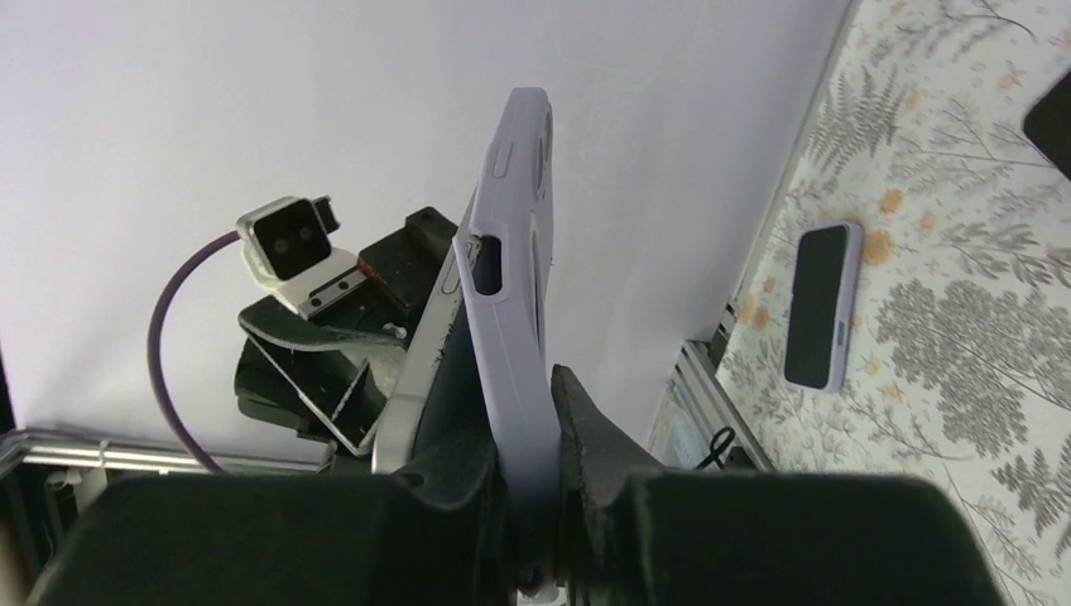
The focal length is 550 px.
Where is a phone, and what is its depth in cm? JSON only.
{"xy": [831, 245], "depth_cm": 48.2}
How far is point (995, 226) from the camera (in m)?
0.349
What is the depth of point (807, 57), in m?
0.617
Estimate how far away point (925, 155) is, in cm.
41.2
